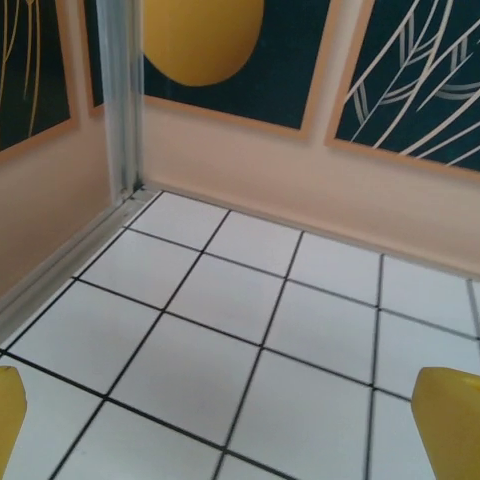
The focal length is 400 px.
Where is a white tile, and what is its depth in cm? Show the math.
Location: (302, 419)
Opposite edges: (246, 401), (364, 444)
Size in pixels = sqrt((364 - 246)^2 + (444 - 401)^2) = 126 px
Real size ≈ 9.4 cm
Distance = focal length * real size / size in pixels = 400 * 9.4 / 126 = 29.8 cm
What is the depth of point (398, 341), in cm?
37.8
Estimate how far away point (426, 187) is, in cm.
46.2
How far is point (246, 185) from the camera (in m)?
0.548
